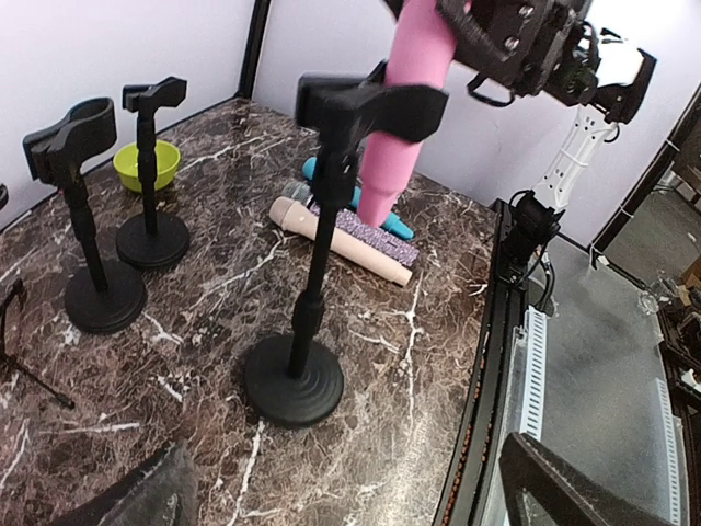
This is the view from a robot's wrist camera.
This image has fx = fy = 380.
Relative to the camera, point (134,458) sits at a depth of 29.7 cm.
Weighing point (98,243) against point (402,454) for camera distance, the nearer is point (402,454).
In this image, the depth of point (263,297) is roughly 48.2 cm.
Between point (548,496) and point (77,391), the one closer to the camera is point (548,496).
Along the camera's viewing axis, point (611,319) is 66.3 cm out.
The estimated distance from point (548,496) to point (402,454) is 35.3 cm.
